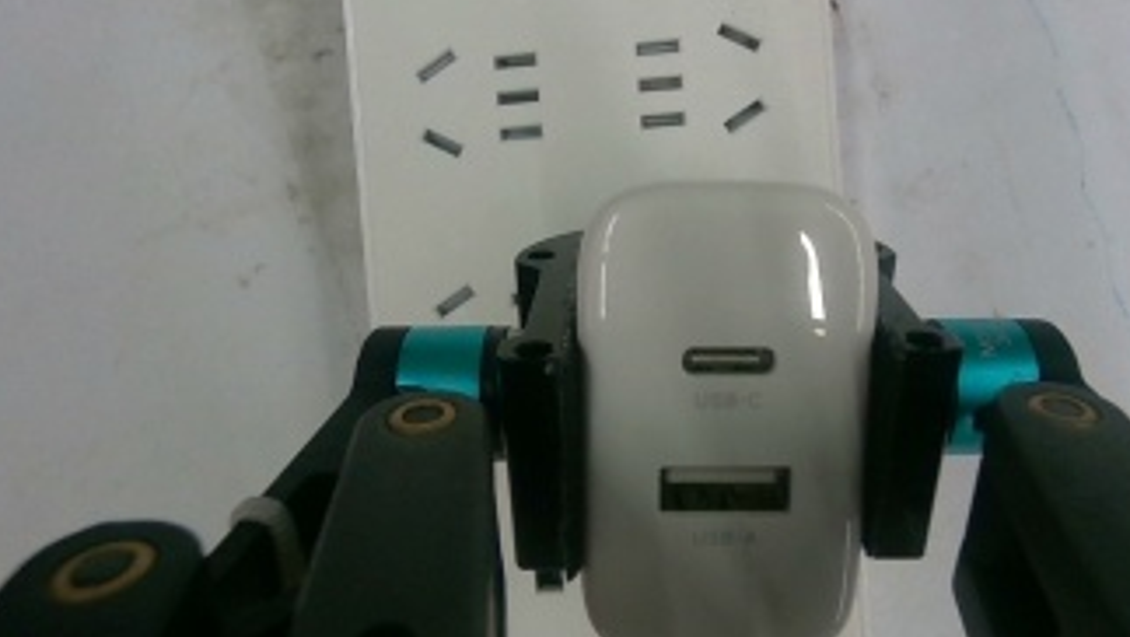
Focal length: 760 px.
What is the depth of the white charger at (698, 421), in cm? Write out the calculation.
Actual size ≈ 3.3 cm
Edges: (589, 421), (862, 421)
Apparent size = 862 − 589 = 273 px
Distance from the camera = focal length × actual size / apparent size = 760 × 3.3 / 273 = 9.2 cm
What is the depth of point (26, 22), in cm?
16.6
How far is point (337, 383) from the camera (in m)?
0.166
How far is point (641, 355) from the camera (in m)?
0.092
